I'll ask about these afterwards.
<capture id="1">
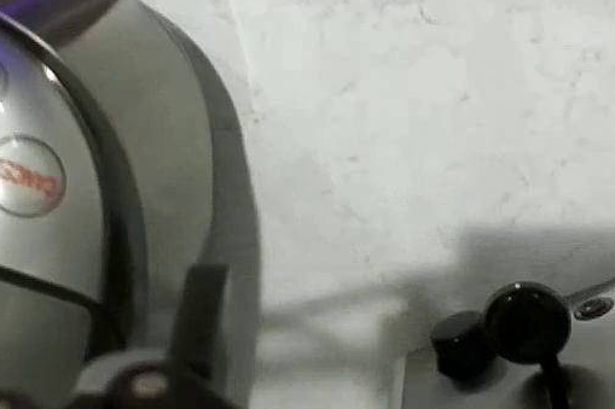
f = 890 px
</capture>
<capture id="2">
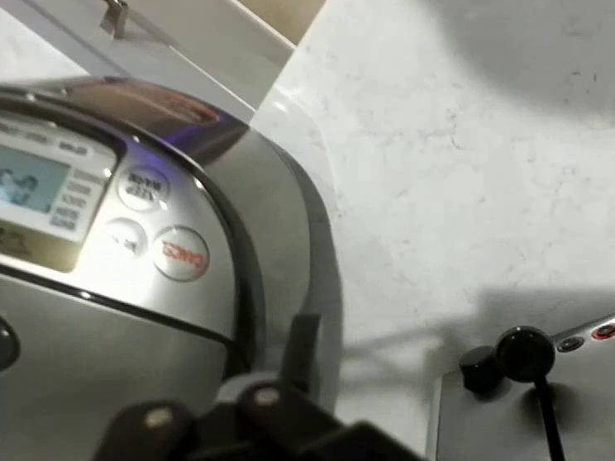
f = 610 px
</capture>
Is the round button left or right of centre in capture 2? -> Left
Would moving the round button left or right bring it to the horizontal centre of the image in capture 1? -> Right
